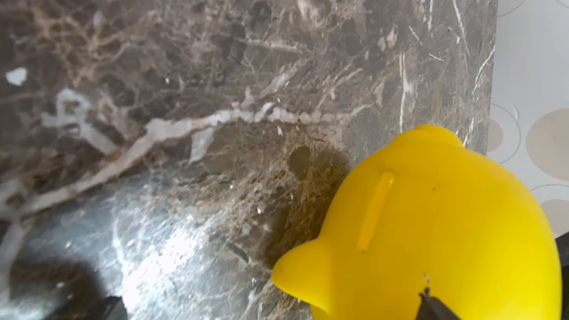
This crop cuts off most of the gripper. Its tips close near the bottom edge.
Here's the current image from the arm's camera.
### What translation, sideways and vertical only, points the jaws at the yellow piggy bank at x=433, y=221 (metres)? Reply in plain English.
0.060 m to the right and 0.005 m up in the gripper's frame.

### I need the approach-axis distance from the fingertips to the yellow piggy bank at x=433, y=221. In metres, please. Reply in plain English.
0.031 m more.

